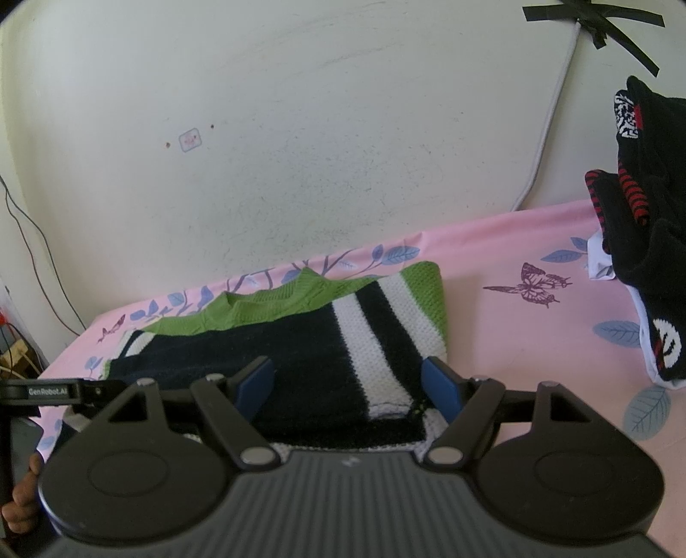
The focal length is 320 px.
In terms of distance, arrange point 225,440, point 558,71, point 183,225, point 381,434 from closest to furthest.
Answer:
point 225,440 → point 381,434 → point 558,71 → point 183,225

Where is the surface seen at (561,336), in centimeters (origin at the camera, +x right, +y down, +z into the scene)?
(13.1, 2.8, 17.0)

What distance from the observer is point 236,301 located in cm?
34.2

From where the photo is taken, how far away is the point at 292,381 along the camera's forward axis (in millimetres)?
195

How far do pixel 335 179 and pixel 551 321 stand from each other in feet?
0.838

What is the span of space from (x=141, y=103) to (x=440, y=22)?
364 mm

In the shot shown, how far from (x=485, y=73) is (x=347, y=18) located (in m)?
0.144

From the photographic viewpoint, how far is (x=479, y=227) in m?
0.312

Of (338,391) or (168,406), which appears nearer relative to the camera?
(168,406)

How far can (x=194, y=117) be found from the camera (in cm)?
30.3

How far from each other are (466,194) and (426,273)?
0.139 meters

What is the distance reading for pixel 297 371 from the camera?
202 millimetres

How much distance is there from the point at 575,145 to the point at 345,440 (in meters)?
0.351

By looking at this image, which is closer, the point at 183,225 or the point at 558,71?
the point at 558,71

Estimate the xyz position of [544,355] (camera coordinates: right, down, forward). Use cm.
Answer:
(11.5, 3.8, 16.5)

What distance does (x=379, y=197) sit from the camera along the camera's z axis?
337 millimetres

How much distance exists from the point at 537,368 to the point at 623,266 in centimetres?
8.8

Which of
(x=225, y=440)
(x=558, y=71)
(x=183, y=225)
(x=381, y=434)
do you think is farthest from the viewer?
(x=183, y=225)

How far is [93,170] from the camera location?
1.128ft

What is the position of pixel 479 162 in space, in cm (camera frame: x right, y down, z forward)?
(13.1, -13.4, 29.4)

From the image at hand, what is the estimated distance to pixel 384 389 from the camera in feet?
0.553

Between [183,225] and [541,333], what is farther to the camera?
[183,225]

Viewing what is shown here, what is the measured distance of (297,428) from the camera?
0.162m
